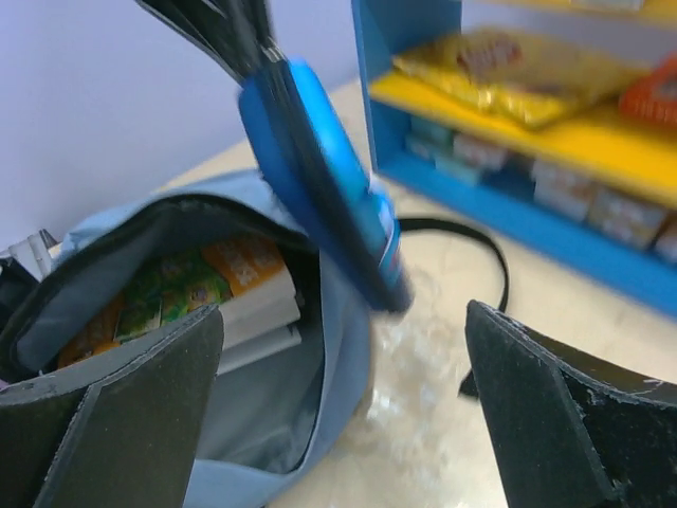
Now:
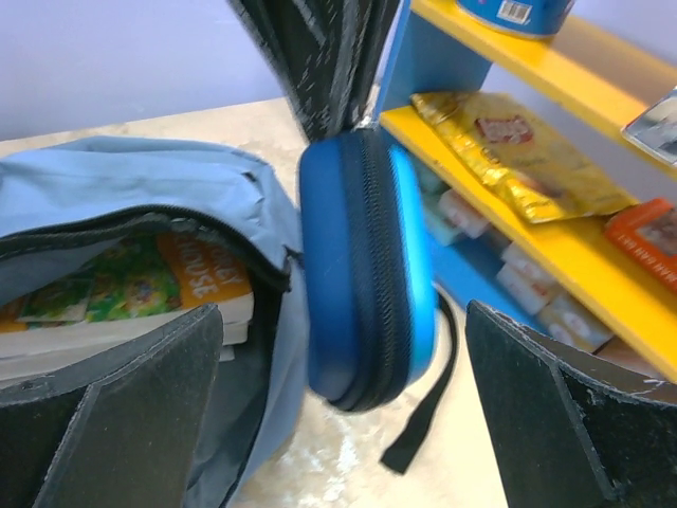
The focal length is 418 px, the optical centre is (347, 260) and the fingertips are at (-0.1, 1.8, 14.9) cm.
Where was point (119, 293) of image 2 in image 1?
[182, 301]
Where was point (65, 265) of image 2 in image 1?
[119, 270]
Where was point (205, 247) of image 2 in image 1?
[241, 245]
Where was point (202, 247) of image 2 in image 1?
[239, 246]
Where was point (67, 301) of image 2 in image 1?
[145, 318]
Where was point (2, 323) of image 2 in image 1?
[104, 345]
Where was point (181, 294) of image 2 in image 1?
[231, 288]
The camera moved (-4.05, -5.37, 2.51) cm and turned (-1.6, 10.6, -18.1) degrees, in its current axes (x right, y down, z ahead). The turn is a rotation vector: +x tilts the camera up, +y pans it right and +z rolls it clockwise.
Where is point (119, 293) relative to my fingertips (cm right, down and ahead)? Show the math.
In image 1: (182, 301)
Lens distortion: small
Corrected for the turn = (182, 301) rotated by (1.6, -10.6, 18.1) degrees = (82, 221)
Parallax in y = 221 − 293 = -72 px
Pixels from centre = 221 − 260 = -39 px
Depth = (focal length × move down − pixels from centre × move ahead) ÷ parallax = (418 × (-5.37) − (-39) × 2.51) ÷ (-72) = (-2244.66 − (-97.89)) ÷ (-72) = -2146.77 ÷ (-72) = 29.8 cm
Right of the camera ≈ -16.5 cm
Down from the camera ≈ 2.4 cm
Offset = (right, down, depth) − fingertips = (-16.5, 2.4, 29.8) − (-0.1, 1.8, 14.9) = (-16.4, 0.6, 14.9) cm
Between the fingers? no
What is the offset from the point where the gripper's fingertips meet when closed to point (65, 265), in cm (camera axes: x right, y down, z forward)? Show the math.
In image 1: (119, 270)
Lens distortion: small
Corrected for the turn = (119, 270) rotated by (1.6, -10.6, 18.1) degrees = (18, 165)
Parallax in y = 165 − 265 = -100 px
Pixels from centre = 165 − 260 = -95 px
Depth = (focal length × move down − pixels from centre × move ahead) ÷ parallax = (418 × (-5.37) − (-95) × 2.51) ÷ (-100) = (-2244.66 − (-238.45)) ÷ (-100) = -2006.21 ÷ (-100) = 20.1 cm
Right of the camera ≈ -13.8 cm
Down from the camera ≈ 0.2 cm
Offset = (right, down, depth) − fingertips = (-13.8, 0.2, 20.1) − (-0.1, 1.8, 14.9) = (-13.7, -1.6, 5.2) cm
Between the fingers? no
